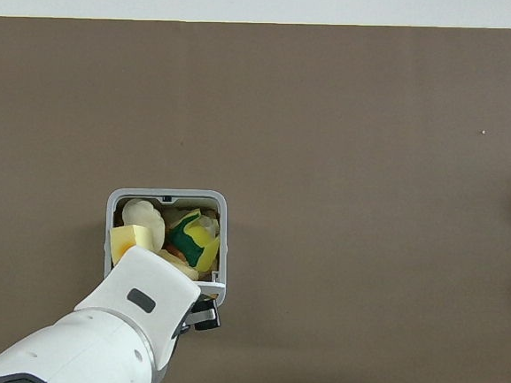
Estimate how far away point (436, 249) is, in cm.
88.8
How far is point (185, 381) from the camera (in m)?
0.85
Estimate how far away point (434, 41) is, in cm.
93.1
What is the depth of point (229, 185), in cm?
89.5
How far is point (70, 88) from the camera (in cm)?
91.8
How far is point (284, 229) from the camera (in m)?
0.89
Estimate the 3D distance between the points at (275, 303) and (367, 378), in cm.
16.6
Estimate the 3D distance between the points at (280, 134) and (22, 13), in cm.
43.5
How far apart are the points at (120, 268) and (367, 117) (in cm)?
60.8
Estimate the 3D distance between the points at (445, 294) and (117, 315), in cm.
60.9
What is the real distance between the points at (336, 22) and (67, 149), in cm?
45.7
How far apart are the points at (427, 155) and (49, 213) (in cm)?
56.6
